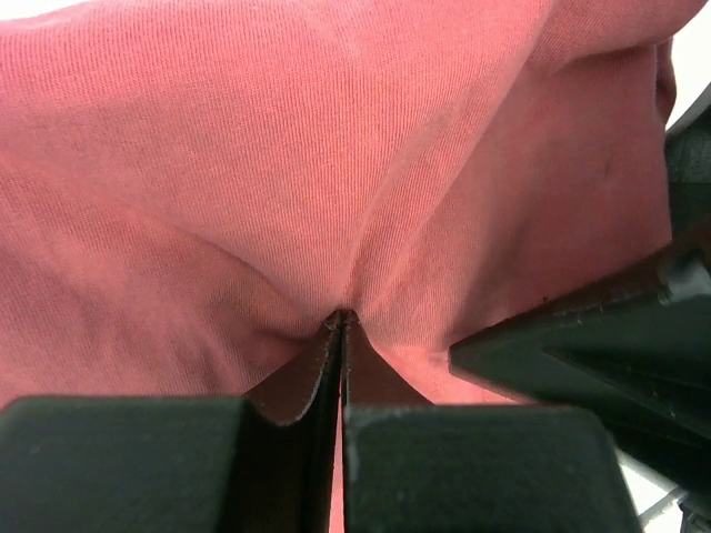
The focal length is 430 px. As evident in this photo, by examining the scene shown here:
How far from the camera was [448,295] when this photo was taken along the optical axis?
0.468 feet

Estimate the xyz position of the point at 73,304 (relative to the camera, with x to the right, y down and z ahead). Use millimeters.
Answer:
(-78, 9, 115)

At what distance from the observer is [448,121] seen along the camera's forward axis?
115mm

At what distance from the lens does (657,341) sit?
3.68 inches

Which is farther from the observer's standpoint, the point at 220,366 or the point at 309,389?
the point at 220,366

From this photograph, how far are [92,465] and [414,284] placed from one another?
0.383 ft

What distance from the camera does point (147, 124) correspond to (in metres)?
0.096

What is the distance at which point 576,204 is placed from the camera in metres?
0.145

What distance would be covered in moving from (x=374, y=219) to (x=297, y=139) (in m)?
0.034

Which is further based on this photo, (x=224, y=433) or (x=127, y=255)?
(x=127, y=255)

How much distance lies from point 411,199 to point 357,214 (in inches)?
0.72

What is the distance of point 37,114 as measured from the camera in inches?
3.55

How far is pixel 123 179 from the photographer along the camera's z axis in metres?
0.104

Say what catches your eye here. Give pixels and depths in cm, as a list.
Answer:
- rose fabric (334,167): 10.8 cm

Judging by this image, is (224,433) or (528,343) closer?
(224,433)

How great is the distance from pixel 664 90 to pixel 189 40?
0.145 metres

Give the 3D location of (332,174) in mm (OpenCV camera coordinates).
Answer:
(-8, -24, 109)

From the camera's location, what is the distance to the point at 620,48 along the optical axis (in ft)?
0.418
